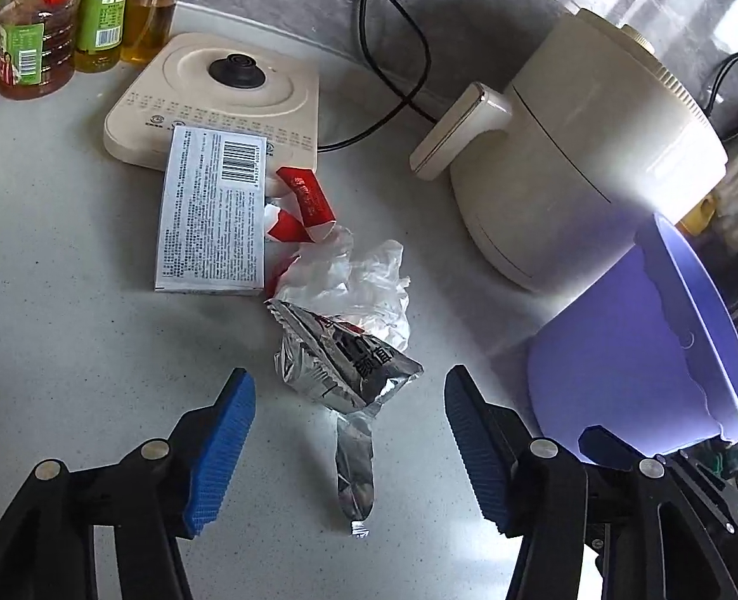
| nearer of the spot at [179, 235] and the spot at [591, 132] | spot at [179, 235] |
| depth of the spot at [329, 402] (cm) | 17.9 |
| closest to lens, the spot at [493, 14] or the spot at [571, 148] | spot at [571, 148] |
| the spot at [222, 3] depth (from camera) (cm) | 32.1 |
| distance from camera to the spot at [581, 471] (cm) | 6.8 |
